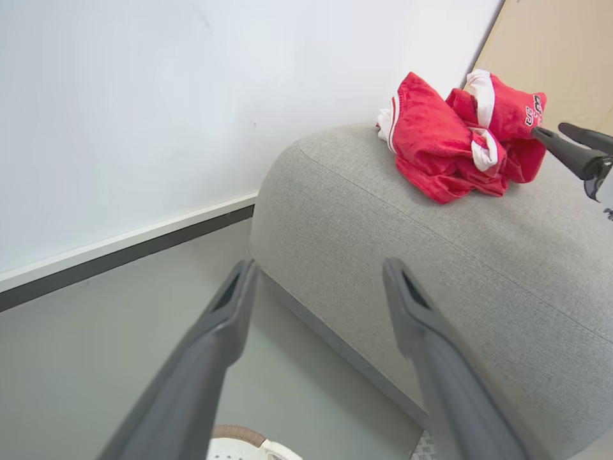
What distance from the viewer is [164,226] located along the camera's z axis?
641 mm

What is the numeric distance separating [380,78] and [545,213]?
2.341 feet

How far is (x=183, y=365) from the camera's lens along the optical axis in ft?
0.220

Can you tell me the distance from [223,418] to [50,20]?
56.1 cm

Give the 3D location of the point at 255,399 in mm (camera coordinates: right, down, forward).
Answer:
(-79, 266, 475)

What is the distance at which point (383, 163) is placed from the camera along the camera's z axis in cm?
43.8

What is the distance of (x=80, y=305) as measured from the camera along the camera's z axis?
534 millimetres

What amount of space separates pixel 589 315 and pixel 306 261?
0.341 metres

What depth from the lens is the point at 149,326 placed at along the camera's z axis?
53.4 centimetres

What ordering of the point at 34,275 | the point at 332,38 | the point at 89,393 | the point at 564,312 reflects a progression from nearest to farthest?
the point at 564,312 → the point at 89,393 → the point at 34,275 → the point at 332,38

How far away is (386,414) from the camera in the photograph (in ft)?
1.637

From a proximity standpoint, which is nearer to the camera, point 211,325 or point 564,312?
point 211,325

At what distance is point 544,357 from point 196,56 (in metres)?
0.636

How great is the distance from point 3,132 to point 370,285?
1.663 feet

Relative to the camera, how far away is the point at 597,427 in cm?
29.8

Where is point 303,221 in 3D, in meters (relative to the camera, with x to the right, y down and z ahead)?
(-0.004, -0.012, 0.456)

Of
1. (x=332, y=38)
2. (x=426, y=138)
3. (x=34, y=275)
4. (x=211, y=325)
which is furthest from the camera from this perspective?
(x=332, y=38)

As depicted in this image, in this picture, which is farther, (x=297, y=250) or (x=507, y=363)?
(x=297, y=250)

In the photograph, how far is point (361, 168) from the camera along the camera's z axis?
432 millimetres

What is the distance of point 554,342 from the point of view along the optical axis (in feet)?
0.998

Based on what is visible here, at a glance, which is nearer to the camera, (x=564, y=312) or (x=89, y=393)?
(x=564, y=312)

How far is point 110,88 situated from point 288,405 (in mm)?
546

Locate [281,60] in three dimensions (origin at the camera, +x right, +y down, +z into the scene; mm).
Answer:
(-50, -349, 654)
